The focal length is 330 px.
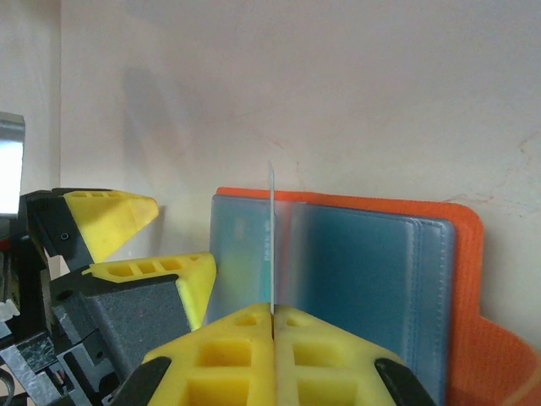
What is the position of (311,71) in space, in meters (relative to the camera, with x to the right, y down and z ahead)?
(0.019, -0.059, 0.148)

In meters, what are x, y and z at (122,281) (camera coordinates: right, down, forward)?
(-0.060, 0.032, 0.135)

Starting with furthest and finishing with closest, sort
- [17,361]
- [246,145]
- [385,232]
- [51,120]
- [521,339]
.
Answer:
[51,120], [246,145], [17,361], [385,232], [521,339]

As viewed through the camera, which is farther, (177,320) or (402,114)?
(177,320)

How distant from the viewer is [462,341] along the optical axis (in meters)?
0.096

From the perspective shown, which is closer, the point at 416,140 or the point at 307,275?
the point at 416,140

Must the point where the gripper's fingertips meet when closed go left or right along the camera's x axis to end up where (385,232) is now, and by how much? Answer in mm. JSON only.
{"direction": "right", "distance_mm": 38}

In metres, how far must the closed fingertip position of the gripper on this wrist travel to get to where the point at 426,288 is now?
0.048

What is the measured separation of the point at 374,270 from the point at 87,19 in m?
0.516

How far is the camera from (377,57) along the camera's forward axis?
0.124 m

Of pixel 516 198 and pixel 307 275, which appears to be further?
pixel 307 275

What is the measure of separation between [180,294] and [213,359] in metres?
0.077

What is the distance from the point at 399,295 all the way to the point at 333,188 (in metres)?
0.051

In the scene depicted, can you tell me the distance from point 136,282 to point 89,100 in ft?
1.305

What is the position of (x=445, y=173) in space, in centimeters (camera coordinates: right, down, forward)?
(5.7, -0.9, 10.6)

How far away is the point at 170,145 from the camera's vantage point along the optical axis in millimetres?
255

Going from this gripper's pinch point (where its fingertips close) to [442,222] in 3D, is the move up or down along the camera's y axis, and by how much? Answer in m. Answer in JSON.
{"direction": "up", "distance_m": 0.028}

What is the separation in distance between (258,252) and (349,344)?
90mm

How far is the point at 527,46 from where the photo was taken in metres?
0.090

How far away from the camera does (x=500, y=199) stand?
0.095 metres

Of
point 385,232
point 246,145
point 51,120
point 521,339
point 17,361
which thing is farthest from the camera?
point 51,120

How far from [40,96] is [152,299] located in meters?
0.639

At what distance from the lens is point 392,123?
11.9cm

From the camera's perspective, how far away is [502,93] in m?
0.094

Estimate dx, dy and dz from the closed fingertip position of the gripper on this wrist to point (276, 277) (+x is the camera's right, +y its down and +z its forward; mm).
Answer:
(2, 1, 60)

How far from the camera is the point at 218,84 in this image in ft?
0.671

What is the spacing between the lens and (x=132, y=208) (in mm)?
245
